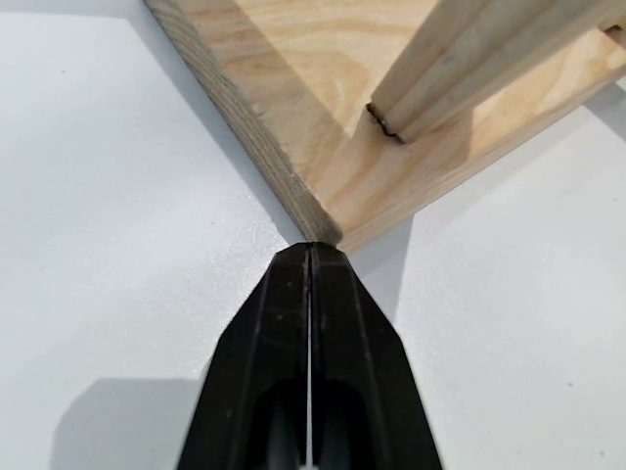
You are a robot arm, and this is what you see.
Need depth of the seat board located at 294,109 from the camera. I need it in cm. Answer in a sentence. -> Its depth is about 9.5 centimeters.
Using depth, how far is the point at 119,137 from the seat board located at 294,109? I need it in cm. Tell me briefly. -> approx 6.5 centimeters
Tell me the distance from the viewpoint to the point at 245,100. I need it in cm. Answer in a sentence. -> The point at 245,100 sits about 9.3 centimeters away.
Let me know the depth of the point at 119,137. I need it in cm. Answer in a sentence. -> I'd say 10.7 centimeters.
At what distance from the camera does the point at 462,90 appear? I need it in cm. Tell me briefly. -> Around 7.5 centimeters.
